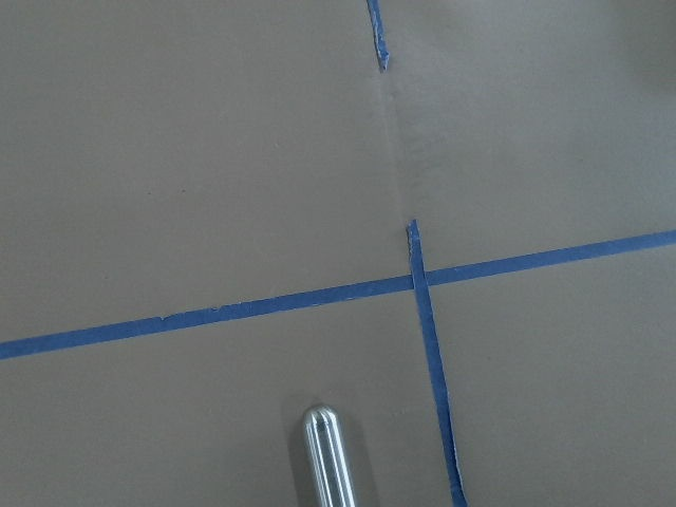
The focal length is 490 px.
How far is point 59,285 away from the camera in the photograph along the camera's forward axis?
0.298 meters

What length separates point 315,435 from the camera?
30.4cm

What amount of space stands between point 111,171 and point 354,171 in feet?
0.506

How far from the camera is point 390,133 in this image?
335mm

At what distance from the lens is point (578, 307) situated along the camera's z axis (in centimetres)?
34.1

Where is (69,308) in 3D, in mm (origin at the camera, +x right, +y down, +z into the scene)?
(-163, 32, 297)

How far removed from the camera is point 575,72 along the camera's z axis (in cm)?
35.8

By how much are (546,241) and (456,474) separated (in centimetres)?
16.9

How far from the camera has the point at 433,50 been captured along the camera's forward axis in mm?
345

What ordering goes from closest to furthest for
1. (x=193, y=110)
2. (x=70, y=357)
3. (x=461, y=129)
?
(x=70, y=357) < (x=193, y=110) < (x=461, y=129)

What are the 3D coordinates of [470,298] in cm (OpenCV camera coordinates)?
(8.9, 2.8, 33.1)

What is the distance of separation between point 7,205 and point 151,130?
97 millimetres

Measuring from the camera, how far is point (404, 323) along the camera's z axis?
324mm

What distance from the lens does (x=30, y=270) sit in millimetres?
296

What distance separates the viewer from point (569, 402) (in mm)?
334

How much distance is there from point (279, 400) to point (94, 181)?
0.179 m

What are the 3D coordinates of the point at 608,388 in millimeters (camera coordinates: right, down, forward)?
(186, 91, 338)

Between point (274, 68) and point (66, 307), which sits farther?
point (274, 68)

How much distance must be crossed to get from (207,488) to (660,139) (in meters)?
0.396

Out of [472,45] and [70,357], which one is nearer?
[70,357]

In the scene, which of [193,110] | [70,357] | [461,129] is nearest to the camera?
[70,357]

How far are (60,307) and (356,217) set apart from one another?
0.191m

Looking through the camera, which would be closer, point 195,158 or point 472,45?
point 195,158
